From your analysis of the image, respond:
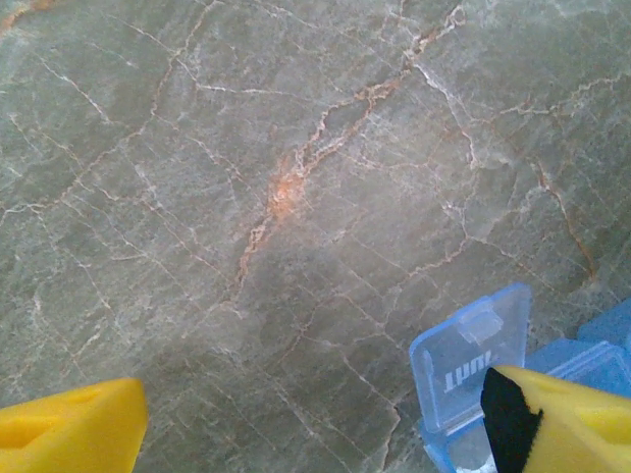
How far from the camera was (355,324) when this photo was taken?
0.401 ft

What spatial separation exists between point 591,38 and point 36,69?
0.185 metres

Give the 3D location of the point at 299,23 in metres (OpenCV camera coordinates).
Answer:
(-0.005, -0.071, 0.133)

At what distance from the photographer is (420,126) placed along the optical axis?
0.432 ft

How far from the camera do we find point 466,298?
126mm

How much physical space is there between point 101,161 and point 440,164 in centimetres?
10.7

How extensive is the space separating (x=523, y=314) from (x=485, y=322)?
0.013 metres

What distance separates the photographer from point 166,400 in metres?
0.115

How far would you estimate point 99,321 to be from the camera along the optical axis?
0.383 feet

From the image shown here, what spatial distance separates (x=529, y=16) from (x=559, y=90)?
0.091ft

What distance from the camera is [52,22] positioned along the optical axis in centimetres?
12.7

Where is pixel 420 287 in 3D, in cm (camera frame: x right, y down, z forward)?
(3.3, 1.6, 12.5)

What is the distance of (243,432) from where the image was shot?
0.381 ft

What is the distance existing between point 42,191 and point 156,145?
0.122 feet

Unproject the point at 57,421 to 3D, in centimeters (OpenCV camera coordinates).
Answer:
(-4.6, 3.3, 6.9)

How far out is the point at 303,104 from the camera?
130 mm

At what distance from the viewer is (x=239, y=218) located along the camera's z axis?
12.4cm

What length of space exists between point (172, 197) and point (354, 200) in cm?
5.6
